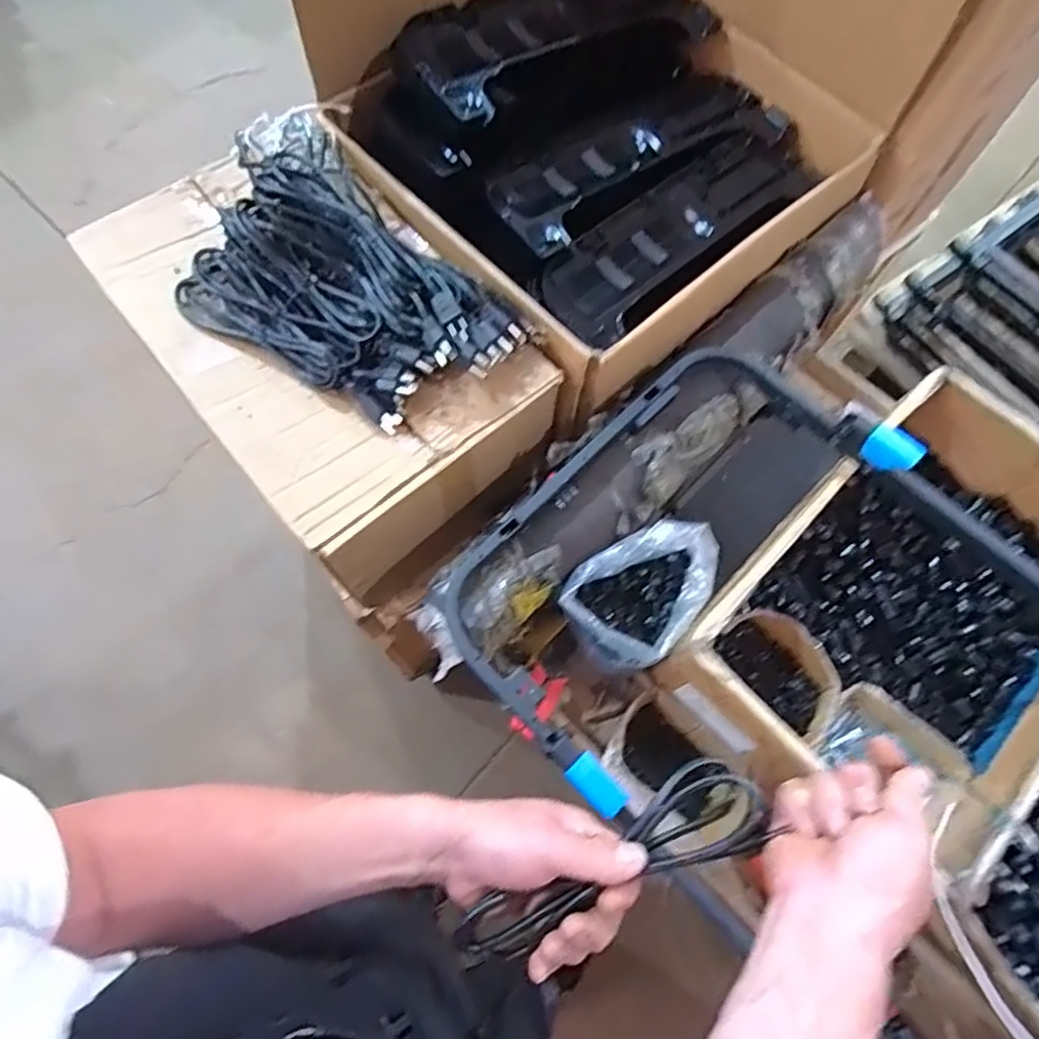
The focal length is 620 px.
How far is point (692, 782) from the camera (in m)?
0.415
